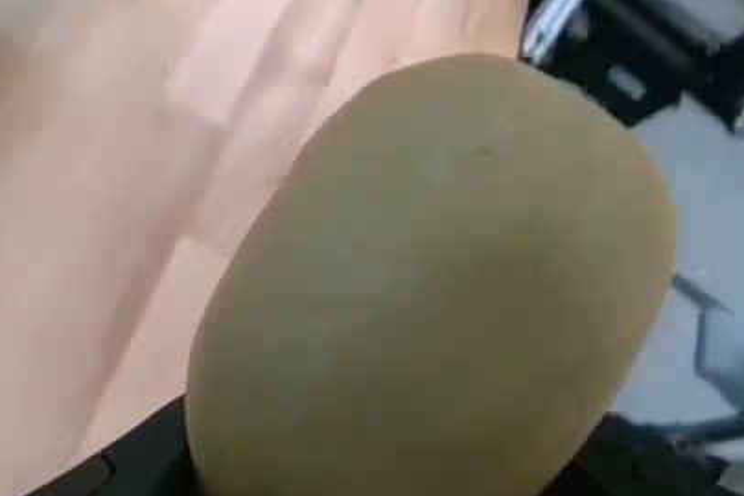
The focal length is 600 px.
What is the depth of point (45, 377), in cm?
28.5
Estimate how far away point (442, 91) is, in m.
0.065
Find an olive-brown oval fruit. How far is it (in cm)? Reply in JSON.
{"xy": [430, 319], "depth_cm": 6.2}
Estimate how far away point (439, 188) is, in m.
0.061
